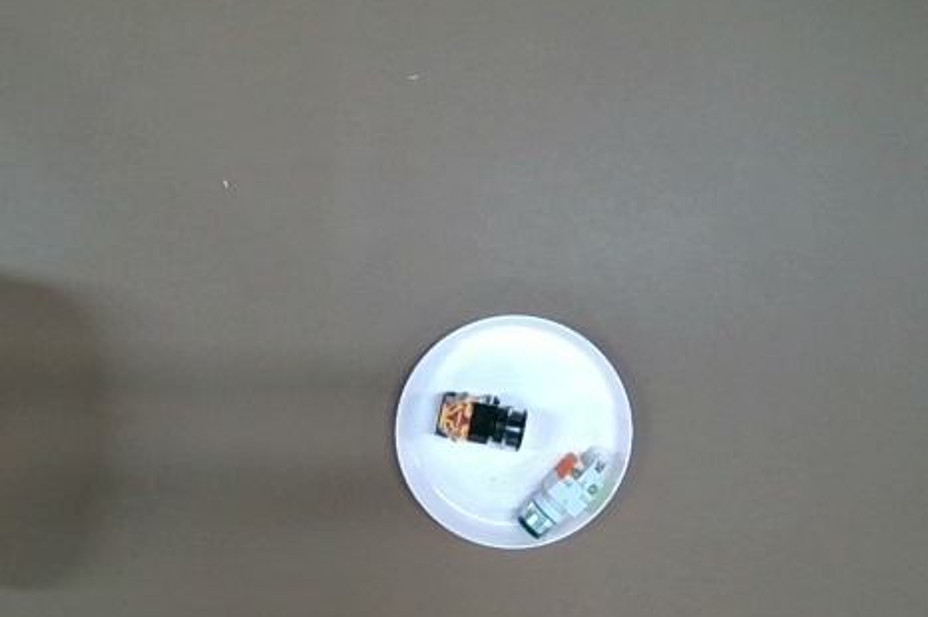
the plate at pixel (528, 361)_width: 19 cm
